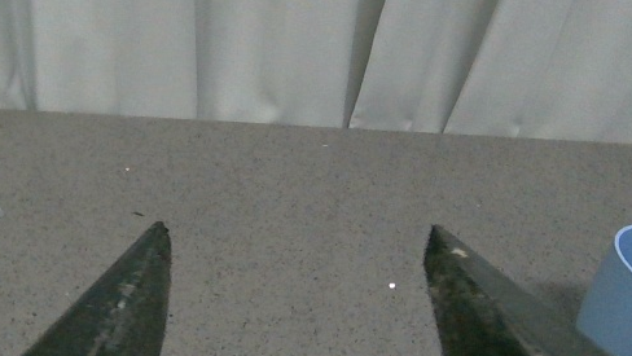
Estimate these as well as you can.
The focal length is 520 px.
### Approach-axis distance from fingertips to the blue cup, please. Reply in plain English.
It's 0.172 m.

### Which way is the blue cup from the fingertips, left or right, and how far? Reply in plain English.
Approximately 0.251 m right.

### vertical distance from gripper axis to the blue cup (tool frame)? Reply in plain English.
0.207 m down in the wrist view.

